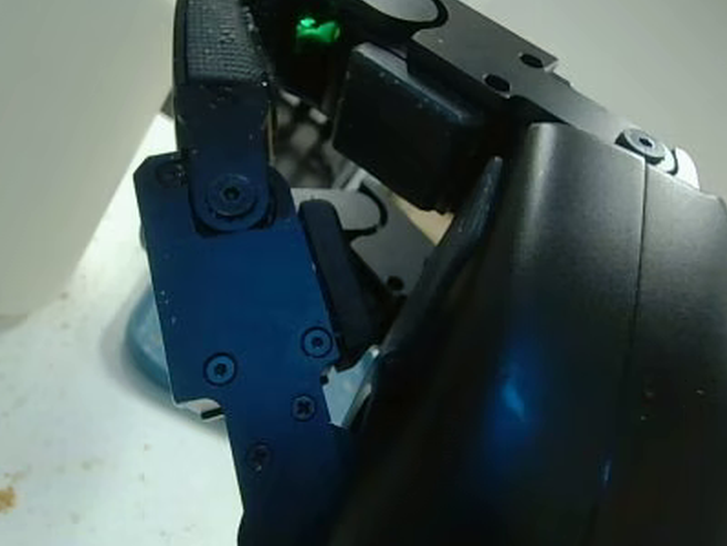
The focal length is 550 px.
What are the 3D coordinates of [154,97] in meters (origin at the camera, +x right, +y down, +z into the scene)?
(-0.083, -0.070, 0.215)

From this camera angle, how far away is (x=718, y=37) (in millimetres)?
3391

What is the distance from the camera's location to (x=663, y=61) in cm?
345.5

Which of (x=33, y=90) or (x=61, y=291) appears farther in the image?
(x=61, y=291)

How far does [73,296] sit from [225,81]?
24.5 centimetres

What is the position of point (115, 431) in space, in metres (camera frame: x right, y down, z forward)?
(-0.104, 0.067, 0.232)

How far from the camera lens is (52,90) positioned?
18.6 cm

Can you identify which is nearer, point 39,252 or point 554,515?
point 554,515

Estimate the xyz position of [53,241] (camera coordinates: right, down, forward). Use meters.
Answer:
(-0.128, -0.013, 0.225)

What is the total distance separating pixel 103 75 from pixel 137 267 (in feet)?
0.56

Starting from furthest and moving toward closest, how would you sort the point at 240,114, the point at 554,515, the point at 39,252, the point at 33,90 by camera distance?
the point at 39,252 > the point at 33,90 > the point at 240,114 > the point at 554,515

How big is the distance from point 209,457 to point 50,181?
0.448 feet

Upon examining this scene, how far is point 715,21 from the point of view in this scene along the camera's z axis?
3.36 m

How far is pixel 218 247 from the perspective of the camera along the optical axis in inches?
3.07

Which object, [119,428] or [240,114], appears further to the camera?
[119,428]

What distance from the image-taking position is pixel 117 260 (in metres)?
0.33

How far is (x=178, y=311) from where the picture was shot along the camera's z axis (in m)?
0.08

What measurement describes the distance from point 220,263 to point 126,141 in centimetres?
16.9

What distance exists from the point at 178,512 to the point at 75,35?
0.18m

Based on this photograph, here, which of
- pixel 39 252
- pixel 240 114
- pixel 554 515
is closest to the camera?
pixel 554 515

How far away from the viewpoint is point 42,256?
0.23 meters

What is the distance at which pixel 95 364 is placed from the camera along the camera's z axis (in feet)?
0.84

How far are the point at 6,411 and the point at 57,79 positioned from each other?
0.410ft
